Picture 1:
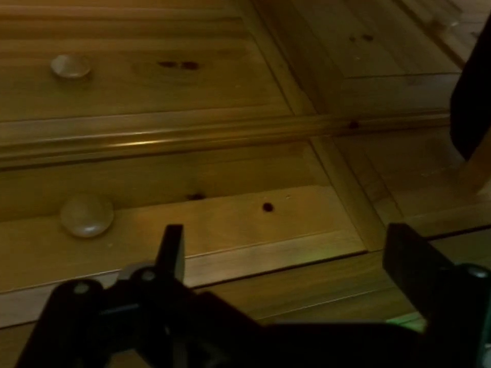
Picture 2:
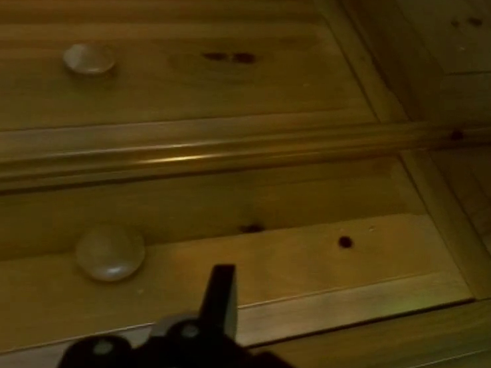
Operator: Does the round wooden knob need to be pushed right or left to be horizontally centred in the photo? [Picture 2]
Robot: Right
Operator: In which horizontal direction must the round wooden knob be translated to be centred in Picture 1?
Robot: Right
